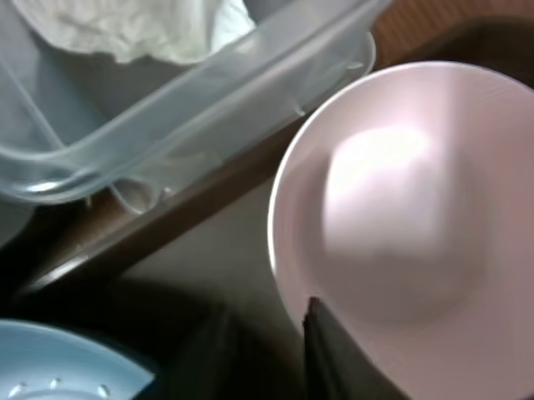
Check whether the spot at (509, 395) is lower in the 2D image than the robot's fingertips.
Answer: yes
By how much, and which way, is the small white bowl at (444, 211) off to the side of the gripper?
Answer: 7.7 cm to the right
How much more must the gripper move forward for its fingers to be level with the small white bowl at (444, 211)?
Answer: about 6.6 cm
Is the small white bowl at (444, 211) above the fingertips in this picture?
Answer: yes
